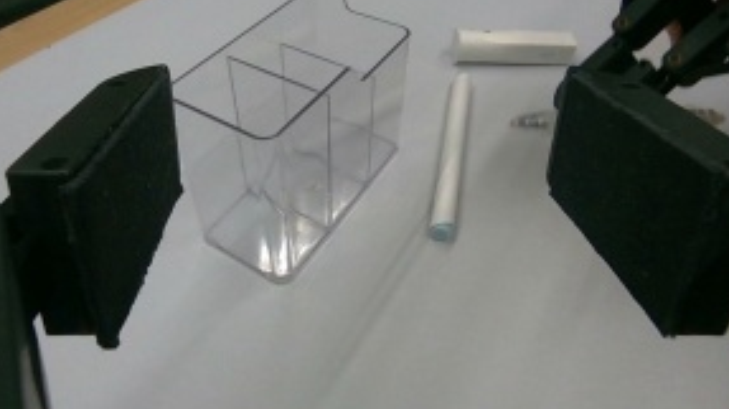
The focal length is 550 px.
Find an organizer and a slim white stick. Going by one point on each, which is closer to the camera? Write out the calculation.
Organizer: pixel (283, 199), depth ~ 24.5 cm
Slim white stick: pixel (450, 166), depth ~ 32.9 cm
Depths: 24.5 < 32.9
Closer: organizer
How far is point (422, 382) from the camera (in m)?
0.24
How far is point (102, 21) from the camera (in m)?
0.49
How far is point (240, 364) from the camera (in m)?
0.25
